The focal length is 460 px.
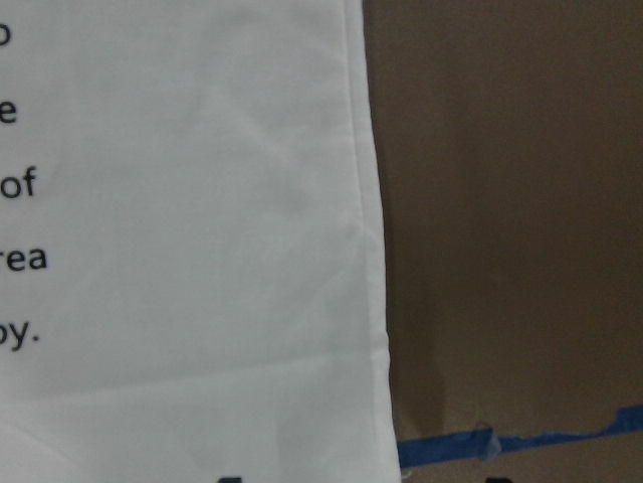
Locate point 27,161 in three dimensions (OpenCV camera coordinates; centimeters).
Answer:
(-8.7, -2.3, 13.6)

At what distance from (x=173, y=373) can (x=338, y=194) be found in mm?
78

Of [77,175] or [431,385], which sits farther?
[431,385]

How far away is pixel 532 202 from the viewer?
0.517 ft

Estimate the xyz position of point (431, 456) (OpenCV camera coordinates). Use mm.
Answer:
(38, 75, 161)

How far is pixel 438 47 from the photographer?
149mm

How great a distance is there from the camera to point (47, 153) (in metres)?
0.137

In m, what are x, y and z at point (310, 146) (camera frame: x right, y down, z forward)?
(-0.004, -0.030, 0.148)

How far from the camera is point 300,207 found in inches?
5.86

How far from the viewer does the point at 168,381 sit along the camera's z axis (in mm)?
148

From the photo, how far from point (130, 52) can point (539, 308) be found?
6.15 inches

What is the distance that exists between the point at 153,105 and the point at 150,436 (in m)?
0.104

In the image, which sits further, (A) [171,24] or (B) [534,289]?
(B) [534,289]

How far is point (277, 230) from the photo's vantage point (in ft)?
0.487

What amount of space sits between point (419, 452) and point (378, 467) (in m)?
0.015

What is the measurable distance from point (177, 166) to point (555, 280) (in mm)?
132

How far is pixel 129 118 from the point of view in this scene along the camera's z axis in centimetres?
14.0

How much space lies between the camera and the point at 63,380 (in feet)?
0.472

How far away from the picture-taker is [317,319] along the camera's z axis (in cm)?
15.2

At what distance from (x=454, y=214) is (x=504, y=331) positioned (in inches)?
1.75
